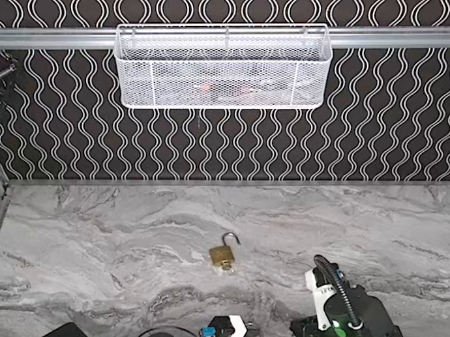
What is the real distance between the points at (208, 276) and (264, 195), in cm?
27.9
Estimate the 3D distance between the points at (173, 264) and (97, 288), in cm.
17.2
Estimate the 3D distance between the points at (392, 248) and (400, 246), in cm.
2.5
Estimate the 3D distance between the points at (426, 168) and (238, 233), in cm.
52.6
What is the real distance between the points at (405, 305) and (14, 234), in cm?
88.5
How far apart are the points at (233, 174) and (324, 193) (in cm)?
23.6
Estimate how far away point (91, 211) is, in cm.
117.5
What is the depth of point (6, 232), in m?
1.14
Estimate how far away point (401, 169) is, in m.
1.24
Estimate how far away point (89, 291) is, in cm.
103.5
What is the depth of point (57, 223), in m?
1.16
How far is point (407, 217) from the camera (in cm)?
116.8
